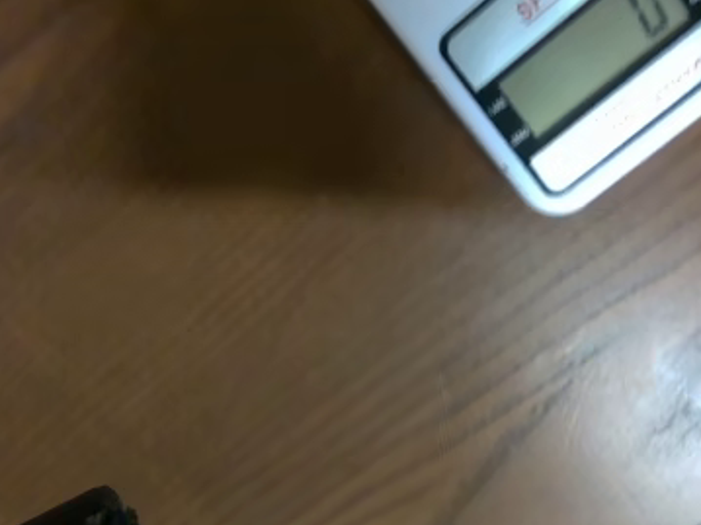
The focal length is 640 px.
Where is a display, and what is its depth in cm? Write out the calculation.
Position in the image: (625, 24)
Endpoints: (572, 20), (619, 77)
Span in pixels = √((619 − 572)² + (77 − 20)²) = 74 px
True span ≈ 2.0 cm
Depth = focal length × true span ÷ span in pixels = 640 × 2.0 ÷ 74 = 17.3 cm
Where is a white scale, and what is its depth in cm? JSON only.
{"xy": [582, 51], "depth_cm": 17.3}
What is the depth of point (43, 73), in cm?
20.1
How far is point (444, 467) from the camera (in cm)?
22.5
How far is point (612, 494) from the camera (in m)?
0.23
